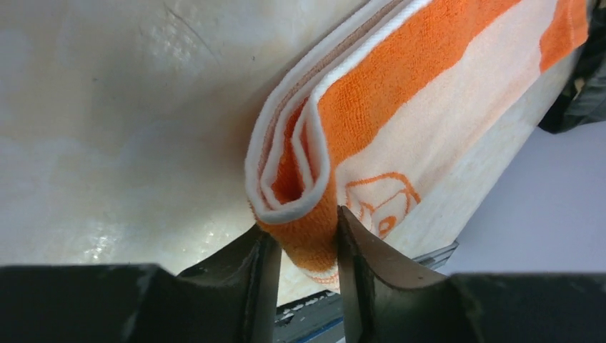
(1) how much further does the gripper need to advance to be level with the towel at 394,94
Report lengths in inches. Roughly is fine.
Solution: 2 in.
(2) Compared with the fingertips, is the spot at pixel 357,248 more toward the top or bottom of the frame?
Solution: Bottom.
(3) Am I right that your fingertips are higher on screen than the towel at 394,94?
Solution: No.
